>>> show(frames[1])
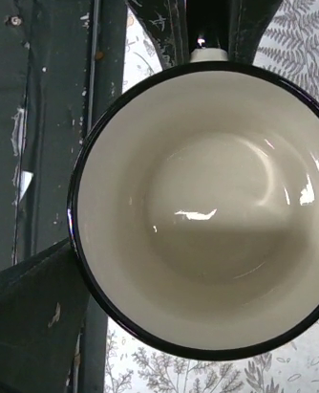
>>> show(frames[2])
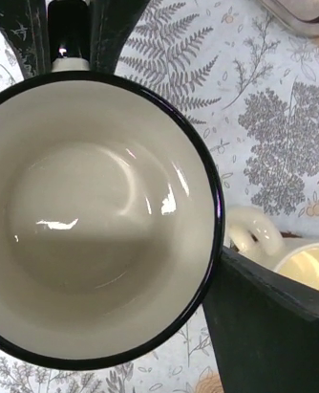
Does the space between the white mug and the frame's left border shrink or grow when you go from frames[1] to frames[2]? Shrink.
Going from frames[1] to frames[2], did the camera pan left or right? Right.
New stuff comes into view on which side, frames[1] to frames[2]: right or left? Right.
